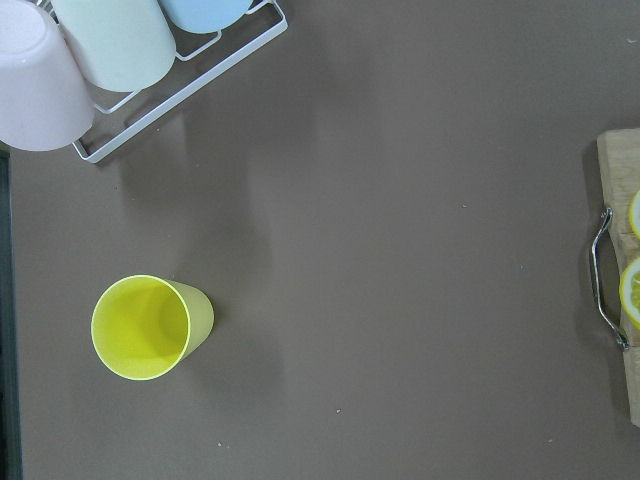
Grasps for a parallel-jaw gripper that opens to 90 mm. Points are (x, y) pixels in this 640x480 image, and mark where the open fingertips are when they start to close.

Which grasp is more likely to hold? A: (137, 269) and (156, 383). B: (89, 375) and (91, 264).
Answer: A

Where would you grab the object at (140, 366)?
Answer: [[147, 267], [166, 381]]

